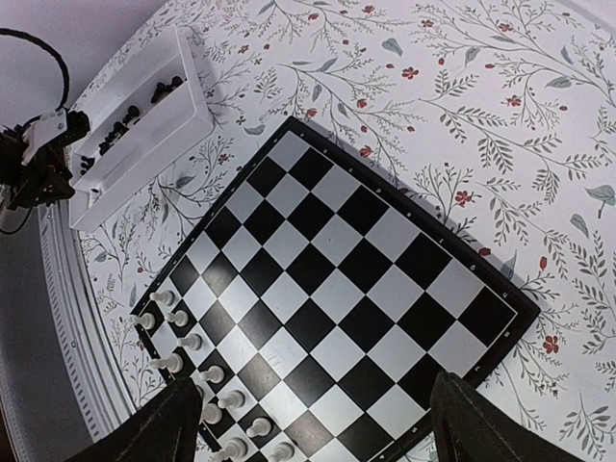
State whether the white pawn located at <236, 448> appears left or right of the gripper.
left
Relative to where the hand is now, is the board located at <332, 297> left or right?
right
Along the approach direction, how far must the gripper still advance to reach the board? Answer in centimetres. Roughly is fine. Write numbers in words.
fourteen centimetres
What's the vertical misalignment between the gripper heading and the white pawn located at <236, 448>, seen in the wrist cam? Answer in centimetres. Roughly is fine. Write numbers in words.
eighteen centimetres down
